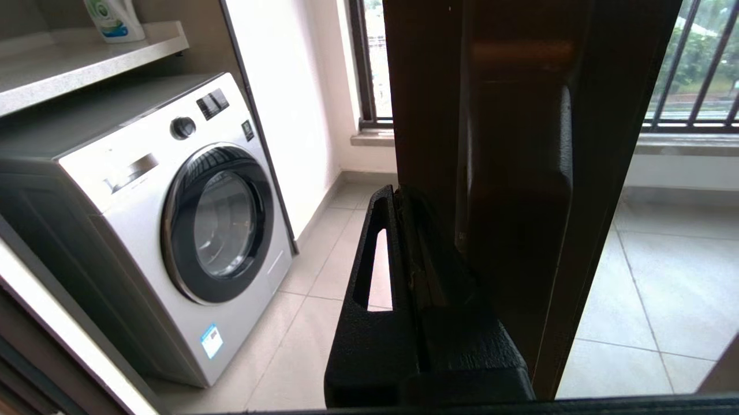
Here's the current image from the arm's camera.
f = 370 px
Query: Depth of the spot at [588, 324] from the viewer? (in centimetres)
Result: about 116.3 cm
